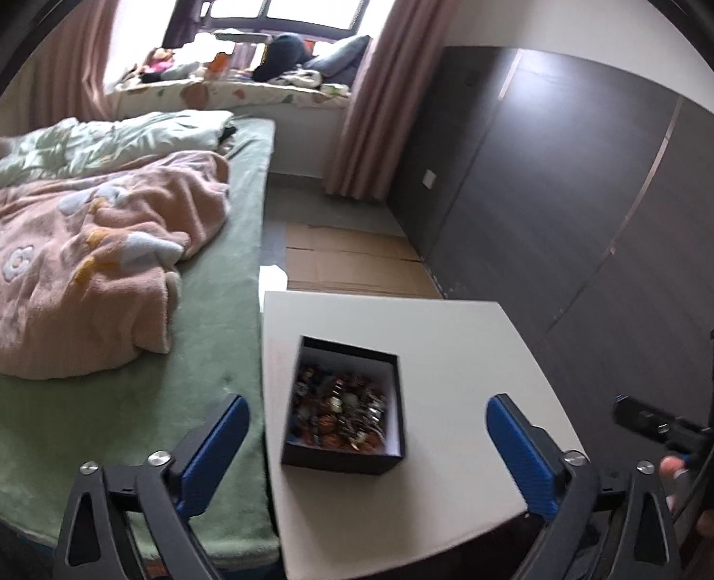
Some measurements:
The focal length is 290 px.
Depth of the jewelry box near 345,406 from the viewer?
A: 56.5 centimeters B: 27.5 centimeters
B: 27.5 centimeters
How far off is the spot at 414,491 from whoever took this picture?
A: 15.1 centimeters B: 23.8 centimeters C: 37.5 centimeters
B: 23.8 centimeters
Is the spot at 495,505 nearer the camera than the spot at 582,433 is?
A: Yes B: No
A: Yes
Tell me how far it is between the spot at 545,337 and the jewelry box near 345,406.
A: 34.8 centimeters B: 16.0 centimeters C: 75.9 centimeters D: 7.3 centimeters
C: 75.9 centimeters
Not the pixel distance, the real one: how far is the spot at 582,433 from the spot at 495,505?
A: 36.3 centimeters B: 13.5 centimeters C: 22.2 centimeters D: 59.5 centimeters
D: 59.5 centimeters
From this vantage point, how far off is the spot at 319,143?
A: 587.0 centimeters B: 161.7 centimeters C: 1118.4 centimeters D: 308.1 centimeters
B: 161.7 centimeters
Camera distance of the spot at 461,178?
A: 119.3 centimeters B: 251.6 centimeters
A: 119.3 centimeters
